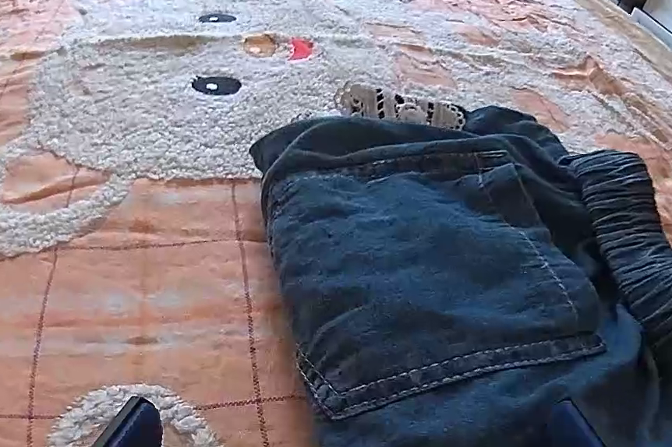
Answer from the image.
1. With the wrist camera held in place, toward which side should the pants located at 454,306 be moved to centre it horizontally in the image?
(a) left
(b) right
a
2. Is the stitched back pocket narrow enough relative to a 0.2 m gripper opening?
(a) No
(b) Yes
b
